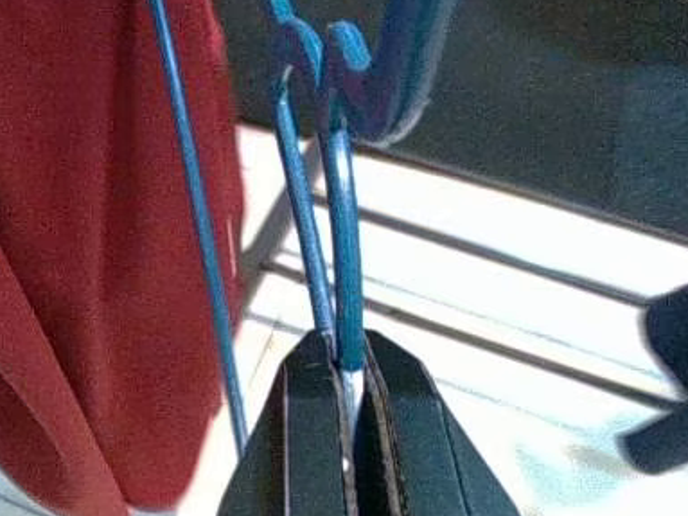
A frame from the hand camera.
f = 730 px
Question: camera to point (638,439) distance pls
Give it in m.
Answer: roughly 0.769m

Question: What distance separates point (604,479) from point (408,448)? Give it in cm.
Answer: roughly 83.2cm

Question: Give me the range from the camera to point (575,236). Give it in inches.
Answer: roughly 38.0in

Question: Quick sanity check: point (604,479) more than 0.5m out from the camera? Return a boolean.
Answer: true

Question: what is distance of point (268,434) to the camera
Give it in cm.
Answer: roughly 8.1cm

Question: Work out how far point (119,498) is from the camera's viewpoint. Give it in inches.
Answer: roughly 19.8in

